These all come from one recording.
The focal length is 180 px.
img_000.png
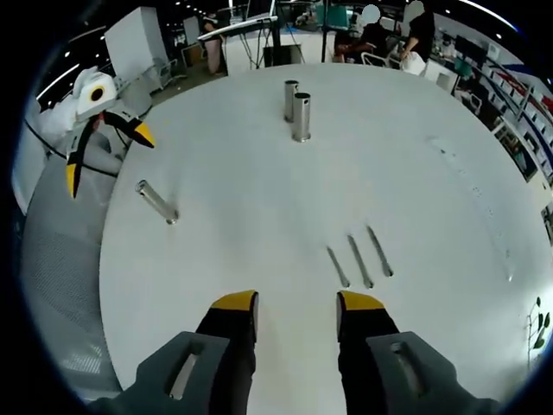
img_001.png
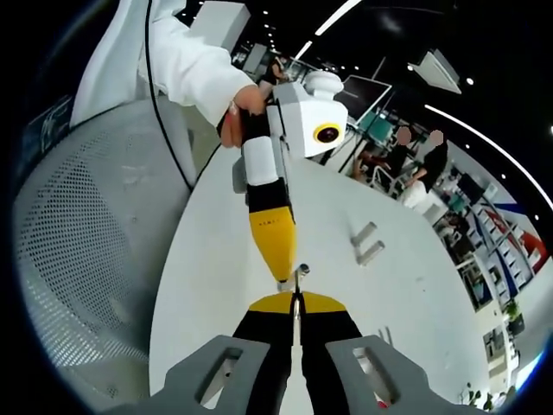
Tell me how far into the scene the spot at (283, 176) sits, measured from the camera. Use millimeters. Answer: 122 mm
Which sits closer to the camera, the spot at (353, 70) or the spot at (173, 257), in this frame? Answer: the spot at (173, 257)
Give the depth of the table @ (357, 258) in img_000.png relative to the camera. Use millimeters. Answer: 152 mm
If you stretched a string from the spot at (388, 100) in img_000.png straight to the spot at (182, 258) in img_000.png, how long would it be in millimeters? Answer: 469 mm
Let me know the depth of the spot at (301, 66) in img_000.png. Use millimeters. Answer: 430 mm
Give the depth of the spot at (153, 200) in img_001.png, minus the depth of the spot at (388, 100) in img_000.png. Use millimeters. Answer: -96 mm
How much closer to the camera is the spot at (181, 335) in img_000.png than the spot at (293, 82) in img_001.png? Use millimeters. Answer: 86 mm
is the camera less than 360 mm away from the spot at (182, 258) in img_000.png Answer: yes
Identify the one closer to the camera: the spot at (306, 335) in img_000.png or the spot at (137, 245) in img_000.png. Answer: the spot at (306, 335) in img_000.png
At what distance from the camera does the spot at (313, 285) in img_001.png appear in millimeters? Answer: 260 mm
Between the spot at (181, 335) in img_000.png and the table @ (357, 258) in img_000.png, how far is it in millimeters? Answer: 145 mm
